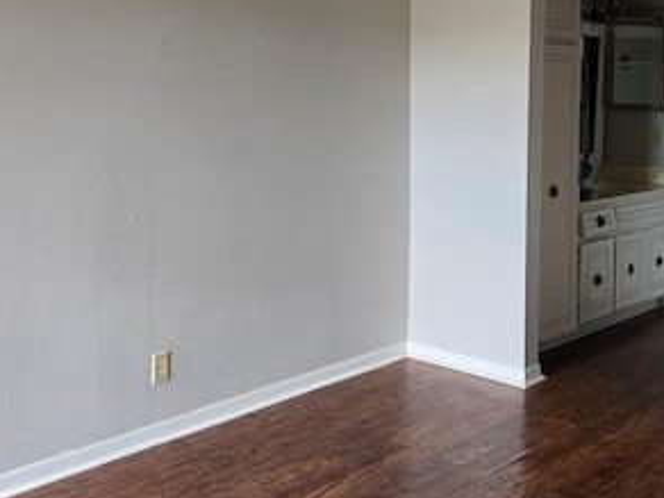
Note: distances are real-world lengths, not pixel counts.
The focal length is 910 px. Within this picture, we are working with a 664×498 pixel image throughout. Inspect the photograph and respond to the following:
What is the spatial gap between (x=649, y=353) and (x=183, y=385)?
8.22 feet

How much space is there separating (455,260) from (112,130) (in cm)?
193

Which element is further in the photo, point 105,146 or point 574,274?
point 574,274

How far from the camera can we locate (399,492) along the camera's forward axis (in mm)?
3394

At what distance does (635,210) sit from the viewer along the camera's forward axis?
539cm

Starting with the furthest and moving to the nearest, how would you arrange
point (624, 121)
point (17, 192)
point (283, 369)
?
point (624, 121)
point (283, 369)
point (17, 192)

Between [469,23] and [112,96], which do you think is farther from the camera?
[469,23]

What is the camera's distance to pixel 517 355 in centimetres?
445

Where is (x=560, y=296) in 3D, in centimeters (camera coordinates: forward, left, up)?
(493, -125, -26)

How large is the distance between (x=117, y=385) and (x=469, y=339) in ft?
5.87

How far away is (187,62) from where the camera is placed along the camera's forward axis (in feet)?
12.1

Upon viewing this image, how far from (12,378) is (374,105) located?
6.85 feet

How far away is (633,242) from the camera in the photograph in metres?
5.40

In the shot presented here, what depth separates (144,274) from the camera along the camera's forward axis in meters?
3.69

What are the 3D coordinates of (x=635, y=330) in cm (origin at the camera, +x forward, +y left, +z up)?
(534, -179, -48)

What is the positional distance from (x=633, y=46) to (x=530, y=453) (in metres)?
3.17

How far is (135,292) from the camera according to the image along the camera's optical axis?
368 cm

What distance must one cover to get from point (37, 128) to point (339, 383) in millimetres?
1939

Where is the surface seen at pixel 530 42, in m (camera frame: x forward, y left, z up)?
(4.17, -0.94, 0.98)

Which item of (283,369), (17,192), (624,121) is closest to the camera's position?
(17,192)

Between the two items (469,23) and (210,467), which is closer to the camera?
(210,467)

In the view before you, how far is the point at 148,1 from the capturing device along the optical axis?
3.53 meters

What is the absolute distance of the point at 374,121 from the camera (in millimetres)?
4538
